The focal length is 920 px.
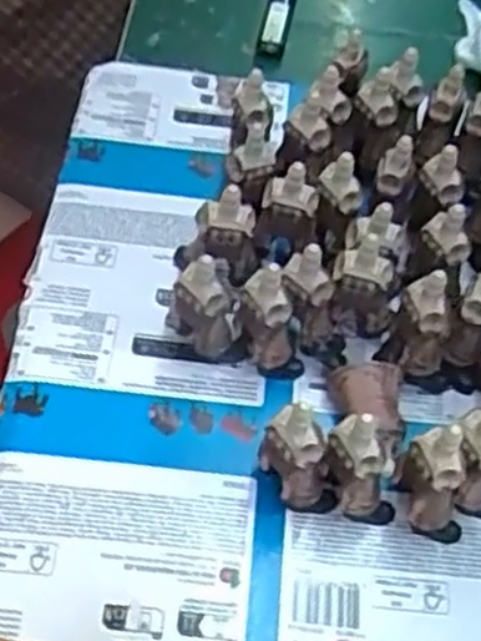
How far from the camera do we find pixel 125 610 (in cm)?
32.9

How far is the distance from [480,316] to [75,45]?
52.3cm

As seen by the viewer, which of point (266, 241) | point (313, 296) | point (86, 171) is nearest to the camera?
point (313, 296)

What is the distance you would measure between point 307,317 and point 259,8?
23.3 cm

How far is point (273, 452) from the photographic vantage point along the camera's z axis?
13.16 inches

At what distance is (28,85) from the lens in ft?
2.548

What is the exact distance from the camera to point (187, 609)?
1.086 feet

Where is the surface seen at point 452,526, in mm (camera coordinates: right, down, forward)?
(83, 80, 353)

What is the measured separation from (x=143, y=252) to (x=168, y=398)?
7.7 cm

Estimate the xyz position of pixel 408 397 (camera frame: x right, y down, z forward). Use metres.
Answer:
(0.072, 0.033, 0.390)

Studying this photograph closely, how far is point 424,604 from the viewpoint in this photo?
0.339m

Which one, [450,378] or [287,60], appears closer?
[450,378]

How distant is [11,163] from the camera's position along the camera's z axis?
840 millimetres

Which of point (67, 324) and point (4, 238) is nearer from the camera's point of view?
point (67, 324)

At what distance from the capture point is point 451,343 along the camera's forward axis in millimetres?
381

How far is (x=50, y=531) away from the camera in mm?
345

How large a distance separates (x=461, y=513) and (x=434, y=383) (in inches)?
2.31

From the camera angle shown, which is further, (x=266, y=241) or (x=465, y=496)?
(x=266, y=241)

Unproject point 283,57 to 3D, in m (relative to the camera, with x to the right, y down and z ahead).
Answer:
(0.023, -0.142, 0.499)

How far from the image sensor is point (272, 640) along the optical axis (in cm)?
33.0

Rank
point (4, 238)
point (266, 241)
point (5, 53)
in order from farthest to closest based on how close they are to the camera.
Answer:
point (4, 238) > point (5, 53) > point (266, 241)

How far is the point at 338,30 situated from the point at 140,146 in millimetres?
141

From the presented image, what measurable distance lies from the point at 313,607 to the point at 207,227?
157 millimetres
